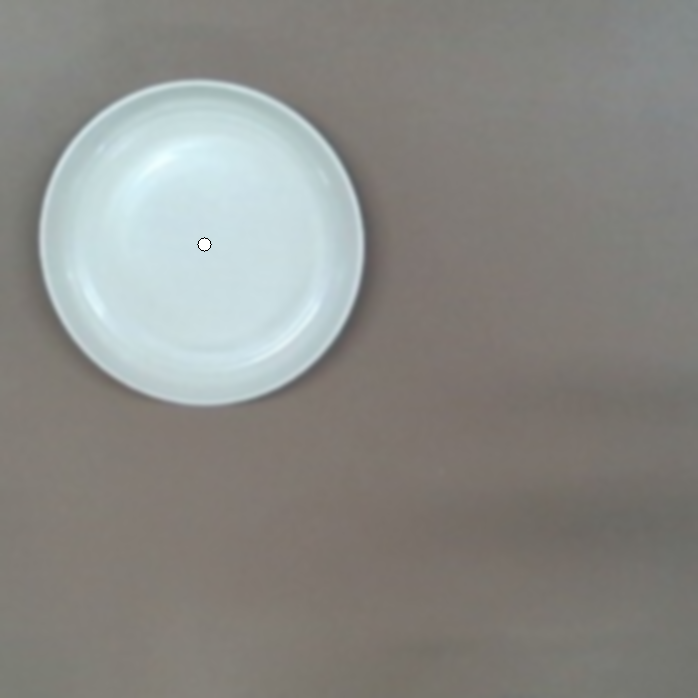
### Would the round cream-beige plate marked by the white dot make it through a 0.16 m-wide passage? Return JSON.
{"estimate": false}

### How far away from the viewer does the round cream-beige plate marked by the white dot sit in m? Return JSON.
{"estimate_m": 0.573}

